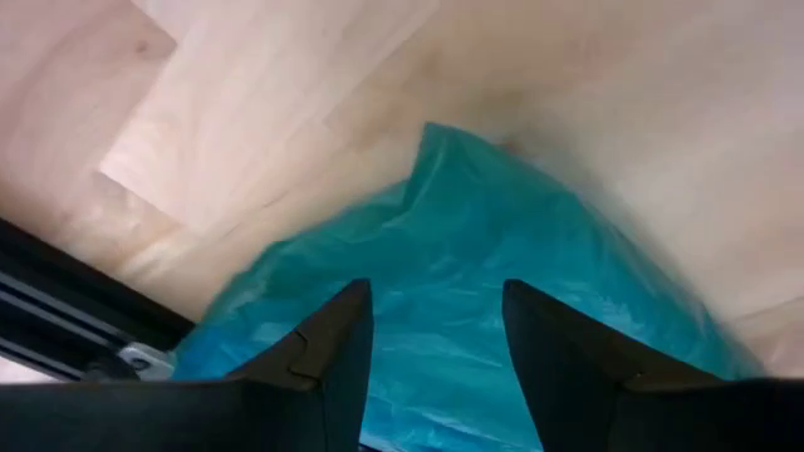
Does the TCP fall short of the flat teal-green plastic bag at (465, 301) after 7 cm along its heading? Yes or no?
no
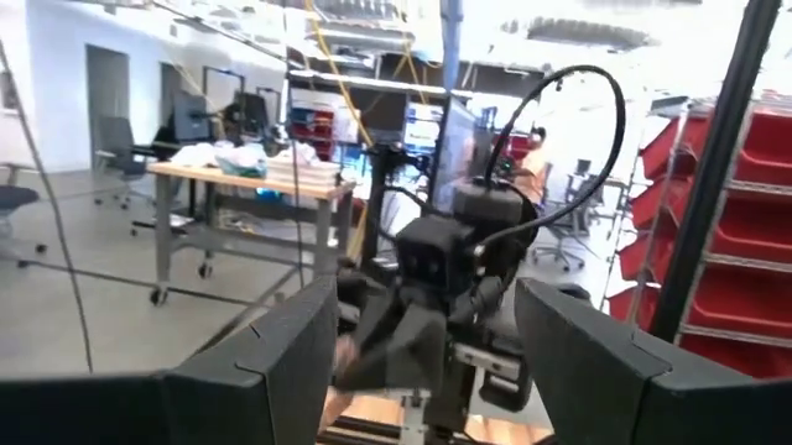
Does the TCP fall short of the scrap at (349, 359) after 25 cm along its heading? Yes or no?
no
